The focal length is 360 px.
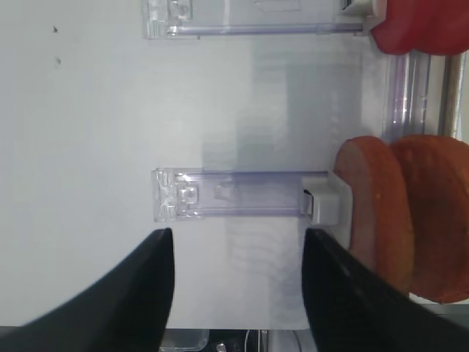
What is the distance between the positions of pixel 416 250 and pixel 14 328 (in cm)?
30.3

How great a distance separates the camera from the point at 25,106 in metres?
0.254

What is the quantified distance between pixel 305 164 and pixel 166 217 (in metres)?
0.109

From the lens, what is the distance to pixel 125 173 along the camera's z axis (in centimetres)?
26.2

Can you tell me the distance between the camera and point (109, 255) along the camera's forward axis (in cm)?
27.4

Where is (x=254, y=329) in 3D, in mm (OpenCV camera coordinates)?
(15, 133, 284)

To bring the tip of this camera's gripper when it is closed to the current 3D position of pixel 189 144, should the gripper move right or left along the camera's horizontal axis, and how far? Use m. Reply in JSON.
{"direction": "left", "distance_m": 0.034}

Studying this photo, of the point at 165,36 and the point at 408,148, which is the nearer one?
the point at 408,148

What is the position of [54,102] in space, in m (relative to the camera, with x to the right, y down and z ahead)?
(-0.127, -0.040, 0.254)

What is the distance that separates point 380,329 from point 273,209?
0.654 feet

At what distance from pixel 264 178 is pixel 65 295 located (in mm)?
181

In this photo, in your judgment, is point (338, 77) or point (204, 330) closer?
point (338, 77)

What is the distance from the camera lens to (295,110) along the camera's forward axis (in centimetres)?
25.1

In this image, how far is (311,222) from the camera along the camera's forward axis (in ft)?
0.735

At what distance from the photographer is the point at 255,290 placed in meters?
0.277

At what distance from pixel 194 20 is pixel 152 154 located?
3.82 inches

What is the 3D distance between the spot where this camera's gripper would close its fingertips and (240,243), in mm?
153

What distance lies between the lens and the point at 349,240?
0.206 m

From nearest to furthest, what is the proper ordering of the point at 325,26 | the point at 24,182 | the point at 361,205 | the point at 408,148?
the point at 361,205, the point at 408,148, the point at 325,26, the point at 24,182

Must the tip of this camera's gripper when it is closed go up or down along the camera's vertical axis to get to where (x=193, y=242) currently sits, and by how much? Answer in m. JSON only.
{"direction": "down", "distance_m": 0.035}

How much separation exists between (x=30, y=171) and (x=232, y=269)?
166 millimetres

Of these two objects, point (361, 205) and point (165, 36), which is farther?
point (165, 36)

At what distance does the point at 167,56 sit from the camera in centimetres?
24.6

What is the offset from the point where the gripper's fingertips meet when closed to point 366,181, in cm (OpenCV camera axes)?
(6.3, -1.7, 5.6)

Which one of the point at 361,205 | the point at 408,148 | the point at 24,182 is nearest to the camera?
the point at 361,205

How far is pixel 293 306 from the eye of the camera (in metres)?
0.279

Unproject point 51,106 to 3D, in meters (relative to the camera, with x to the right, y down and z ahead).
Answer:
(-0.129, -0.038, 0.254)
